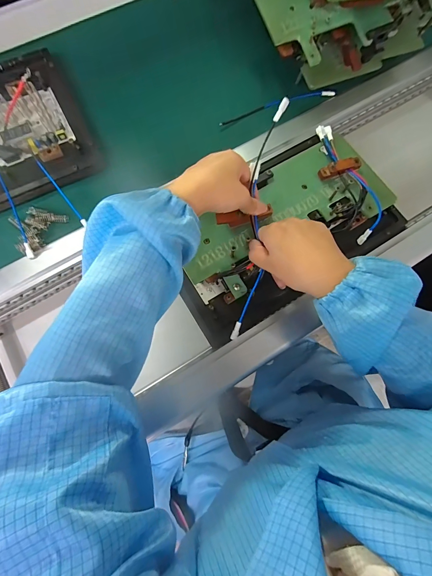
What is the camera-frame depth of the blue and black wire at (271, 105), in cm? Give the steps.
Edge pixels: (220, 122), (335, 91)
Actual span parallel to the image plane ≈ 19.4 cm
Apparent span = √((335 - 220)² + (122 - 91)²) = 119 px
Focal length ≈ 280 px
Depth = focal length · actual span / apparent span = 280 · 19.4 / 119 = 45.6 cm
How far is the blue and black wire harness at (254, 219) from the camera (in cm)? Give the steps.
Edge pixels: (274, 116), (240, 327)
Actual span parallel to the image plane ≈ 26.3 cm
Apparent span = √((274 - 240)² + (327 - 116)²) = 214 px
Depth = focal length · actual span / apparent span = 280 · 26.3 / 214 = 34.4 cm
